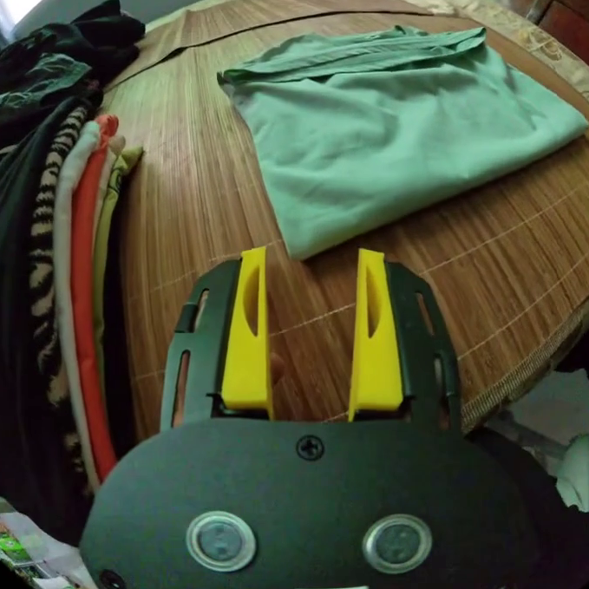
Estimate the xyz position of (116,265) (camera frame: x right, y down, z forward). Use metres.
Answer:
(-0.183, -0.023, 0.213)

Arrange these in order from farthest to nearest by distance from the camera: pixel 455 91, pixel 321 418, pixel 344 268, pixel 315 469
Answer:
pixel 455 91, pixel 344 268, pixel 321 418, pixel 315 469

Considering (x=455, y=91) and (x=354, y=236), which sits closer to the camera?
(x=354, y=236)

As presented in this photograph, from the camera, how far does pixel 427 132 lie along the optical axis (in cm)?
20.4

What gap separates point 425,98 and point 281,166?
22.5 centimetres

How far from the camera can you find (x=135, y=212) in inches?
8.94

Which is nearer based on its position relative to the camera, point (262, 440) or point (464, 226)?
point (262, 440)

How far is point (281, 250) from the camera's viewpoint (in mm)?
191

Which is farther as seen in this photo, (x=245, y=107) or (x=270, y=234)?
(x=245, y=107)

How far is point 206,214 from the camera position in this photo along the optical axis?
0.687 feet

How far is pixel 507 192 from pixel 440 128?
105 millimetres

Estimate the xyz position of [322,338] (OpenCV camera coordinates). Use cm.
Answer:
(1.9, 3.1, 16.9)

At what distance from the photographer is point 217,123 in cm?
24.6

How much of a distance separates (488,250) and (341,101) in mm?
234

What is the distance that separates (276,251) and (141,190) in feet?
0.618

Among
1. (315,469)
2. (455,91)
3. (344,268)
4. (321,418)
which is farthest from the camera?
(455,91)

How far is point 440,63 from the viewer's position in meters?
0.233

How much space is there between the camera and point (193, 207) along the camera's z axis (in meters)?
0.214

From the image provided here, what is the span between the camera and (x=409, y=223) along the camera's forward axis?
179 millimetres

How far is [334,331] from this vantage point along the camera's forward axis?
0.169 metres

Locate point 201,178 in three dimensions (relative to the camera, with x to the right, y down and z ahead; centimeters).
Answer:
(-9.8, -11.7, 22.4)

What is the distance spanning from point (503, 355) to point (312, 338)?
14.8 cm

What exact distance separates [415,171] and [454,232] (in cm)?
6.9
